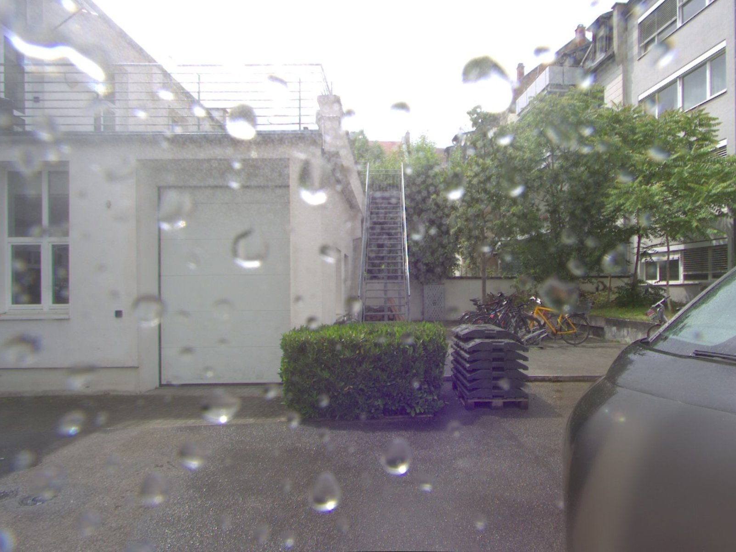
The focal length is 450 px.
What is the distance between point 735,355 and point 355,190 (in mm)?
9195

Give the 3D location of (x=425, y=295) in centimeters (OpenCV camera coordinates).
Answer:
(232, 75, 1783)

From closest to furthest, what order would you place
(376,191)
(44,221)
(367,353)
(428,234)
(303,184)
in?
(367,353) → (303,184) → (44,221) → (428,234) → (376,191)

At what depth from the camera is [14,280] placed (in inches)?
315

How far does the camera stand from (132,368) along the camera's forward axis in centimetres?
750

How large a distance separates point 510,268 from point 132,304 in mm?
12305

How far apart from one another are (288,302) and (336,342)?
3.03 meters

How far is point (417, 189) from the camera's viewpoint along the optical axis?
60.8 ft

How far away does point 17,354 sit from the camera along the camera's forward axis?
7564 millimetres

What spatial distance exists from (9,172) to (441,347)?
7777 millimetres

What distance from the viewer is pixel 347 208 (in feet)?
37.9

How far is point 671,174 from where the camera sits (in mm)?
12101

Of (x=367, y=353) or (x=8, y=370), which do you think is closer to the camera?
(x=367, y=353)

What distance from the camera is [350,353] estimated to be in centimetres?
518

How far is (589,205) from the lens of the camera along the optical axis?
42.1ft

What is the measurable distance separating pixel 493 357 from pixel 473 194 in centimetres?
832

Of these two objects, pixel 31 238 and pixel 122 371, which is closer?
pixel 122 371

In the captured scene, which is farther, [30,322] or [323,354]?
[30,322]

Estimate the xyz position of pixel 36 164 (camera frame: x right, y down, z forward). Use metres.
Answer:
(-5.41, -1.75, 7.80)

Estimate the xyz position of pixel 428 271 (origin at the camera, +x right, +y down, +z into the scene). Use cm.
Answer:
(245, -18, 1801)

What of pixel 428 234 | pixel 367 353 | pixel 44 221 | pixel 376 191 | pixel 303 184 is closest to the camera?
pixel 367 353

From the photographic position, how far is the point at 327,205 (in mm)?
7935

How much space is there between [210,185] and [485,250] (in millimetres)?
8714
